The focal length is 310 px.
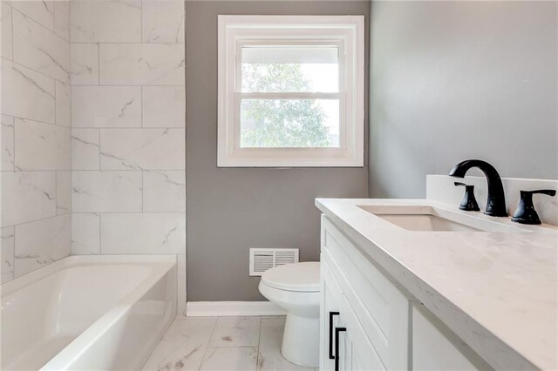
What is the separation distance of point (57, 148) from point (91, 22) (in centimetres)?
93

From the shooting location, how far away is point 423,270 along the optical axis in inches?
16.3

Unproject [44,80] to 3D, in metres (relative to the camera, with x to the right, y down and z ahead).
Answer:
(-1.46, -0.66, 1.92)

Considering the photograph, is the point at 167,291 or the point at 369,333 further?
the point at 167,291

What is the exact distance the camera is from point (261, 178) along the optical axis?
2.23 m

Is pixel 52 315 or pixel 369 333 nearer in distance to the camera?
pixel 369 333

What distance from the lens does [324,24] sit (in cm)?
222

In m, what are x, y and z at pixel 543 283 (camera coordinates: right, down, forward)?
(0.32, 0.12, 0.37)

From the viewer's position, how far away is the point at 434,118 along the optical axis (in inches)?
52.7

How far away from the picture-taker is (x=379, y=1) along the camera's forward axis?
1.99 meters

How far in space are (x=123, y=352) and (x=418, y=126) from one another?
1.73 metres

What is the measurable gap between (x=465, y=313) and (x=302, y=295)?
1.31 m

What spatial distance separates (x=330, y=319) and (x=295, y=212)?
49.6 inches

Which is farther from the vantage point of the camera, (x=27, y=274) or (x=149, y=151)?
(x=149, y=151)

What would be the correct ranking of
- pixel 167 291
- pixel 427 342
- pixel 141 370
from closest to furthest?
pixel 427 342, pixel 141 370, pixel 167 291

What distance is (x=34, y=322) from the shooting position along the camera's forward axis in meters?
1.69

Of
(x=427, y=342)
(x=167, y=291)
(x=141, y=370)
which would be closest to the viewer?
(x=427, y=342)

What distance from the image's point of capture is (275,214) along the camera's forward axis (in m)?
2.23

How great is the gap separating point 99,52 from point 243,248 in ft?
5.67

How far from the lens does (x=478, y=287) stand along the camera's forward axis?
0.36 meters

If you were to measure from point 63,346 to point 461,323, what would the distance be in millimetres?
2113

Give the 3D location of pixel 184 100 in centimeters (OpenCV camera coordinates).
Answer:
(-68, -61, 220)

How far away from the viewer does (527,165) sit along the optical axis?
0.87m
